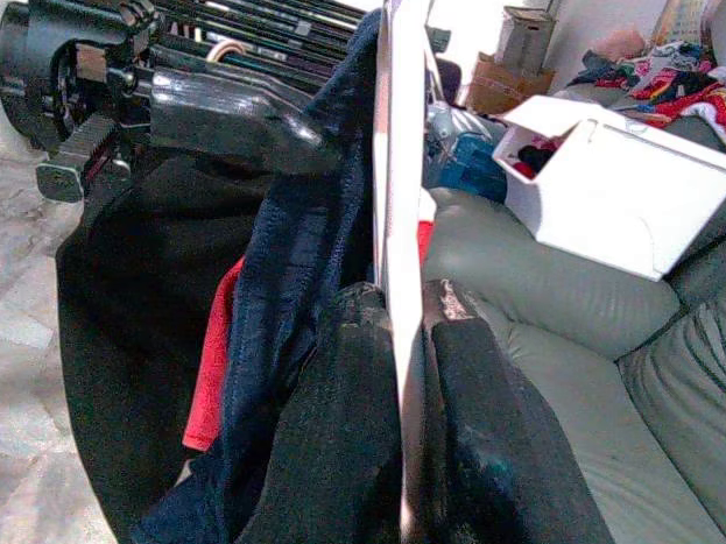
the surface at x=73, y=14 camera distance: 0.143 m.
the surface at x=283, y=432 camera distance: 0.063 m.
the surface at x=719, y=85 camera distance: 1.111 m.
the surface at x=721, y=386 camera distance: 0.712 m.
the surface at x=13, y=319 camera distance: 1.067 m.
